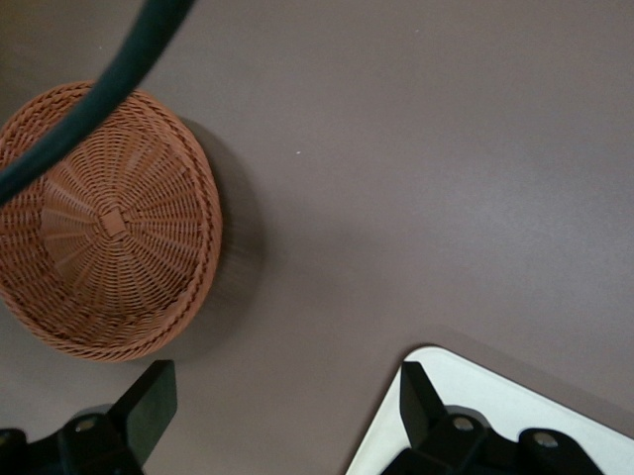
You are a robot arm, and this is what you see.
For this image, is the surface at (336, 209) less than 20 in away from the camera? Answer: Yes.
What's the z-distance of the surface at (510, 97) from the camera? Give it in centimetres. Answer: 36.3 cm.
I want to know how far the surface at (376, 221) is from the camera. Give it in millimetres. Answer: 396 mm.
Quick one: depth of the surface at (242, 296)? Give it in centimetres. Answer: 43.0 cm.
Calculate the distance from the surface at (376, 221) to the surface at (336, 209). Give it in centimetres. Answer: 4.4 cm.
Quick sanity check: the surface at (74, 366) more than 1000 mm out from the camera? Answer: No.
